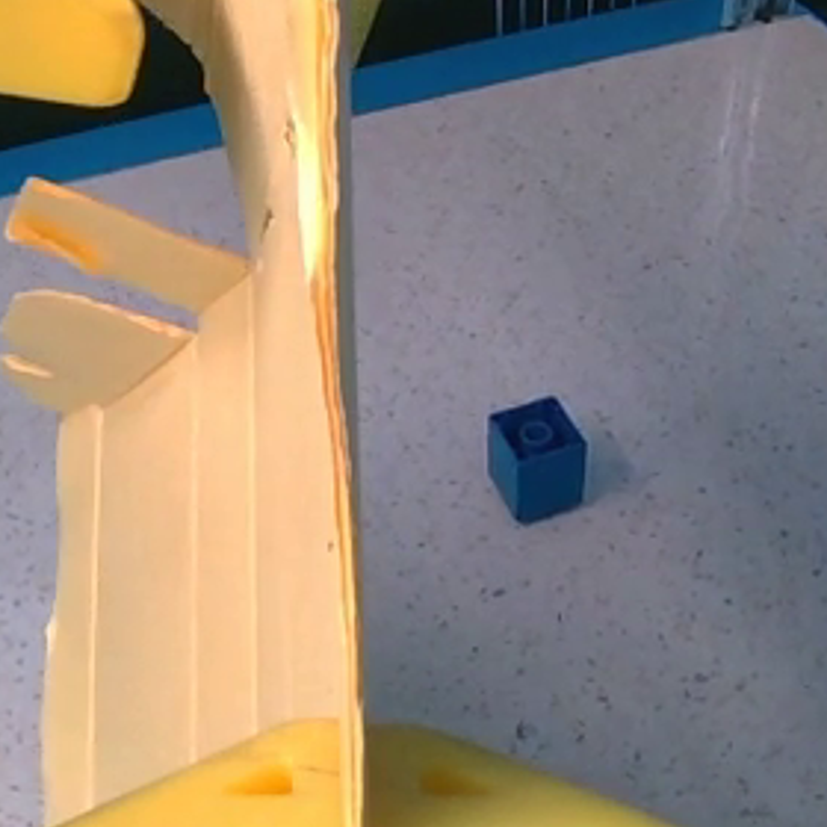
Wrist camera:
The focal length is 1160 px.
Input: Jaw opening for the tiny blue cube? Give it in meters. Digits only.
Output: 0.045
Input: Could you estimate how far the tiny blue cube is from the camera? Give it in meters. Digits only.
Output: 0.480
